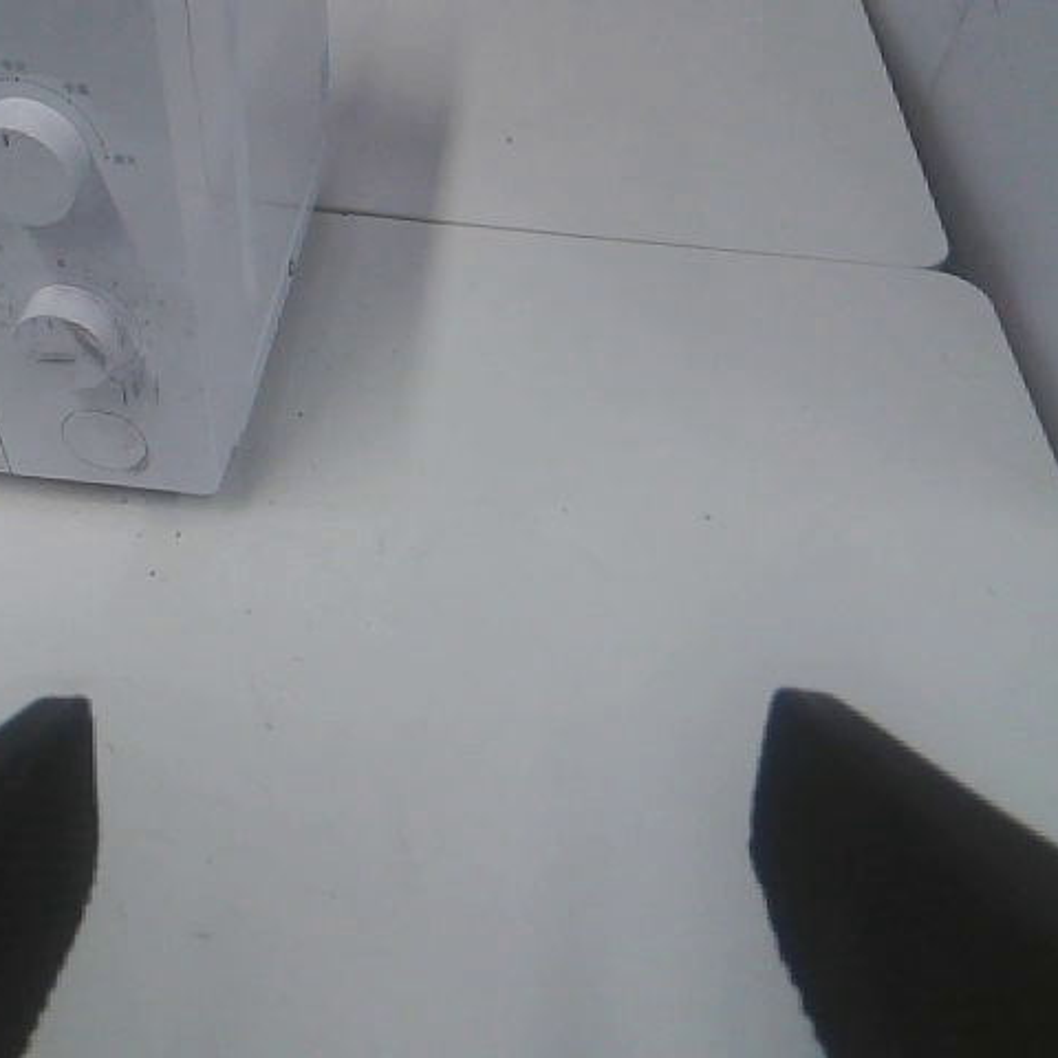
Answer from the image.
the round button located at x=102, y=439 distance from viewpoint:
18in
